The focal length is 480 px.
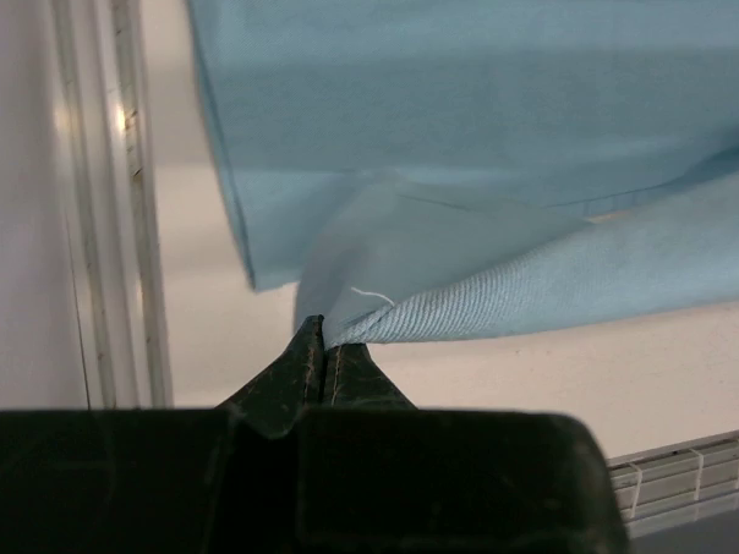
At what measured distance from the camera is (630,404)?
50.3 centimetres

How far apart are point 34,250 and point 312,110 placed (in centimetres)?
19.8

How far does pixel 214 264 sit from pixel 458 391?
9.26 inches

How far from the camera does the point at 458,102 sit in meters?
0.355

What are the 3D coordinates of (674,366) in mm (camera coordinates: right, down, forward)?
(320, 94, 511)

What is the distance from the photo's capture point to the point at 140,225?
314 mm

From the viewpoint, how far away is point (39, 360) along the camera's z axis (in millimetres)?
309

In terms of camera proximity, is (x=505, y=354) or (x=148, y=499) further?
(x=505, y=354)

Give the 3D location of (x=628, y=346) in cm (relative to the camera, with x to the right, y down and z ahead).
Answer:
(25.6, 6.9, 48.1)

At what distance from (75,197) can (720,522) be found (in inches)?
30.94

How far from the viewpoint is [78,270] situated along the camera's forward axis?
0.315 m

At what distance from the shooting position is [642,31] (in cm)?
39.3

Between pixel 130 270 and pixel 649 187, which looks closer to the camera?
pixel 130 270

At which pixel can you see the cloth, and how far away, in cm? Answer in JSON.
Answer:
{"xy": [483, 163], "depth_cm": 37.6}

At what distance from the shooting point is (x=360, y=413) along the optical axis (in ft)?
0.116

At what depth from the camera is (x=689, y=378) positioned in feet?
1.720

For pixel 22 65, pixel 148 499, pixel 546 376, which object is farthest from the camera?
pixel 546 376

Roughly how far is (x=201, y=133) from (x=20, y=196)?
0.113m
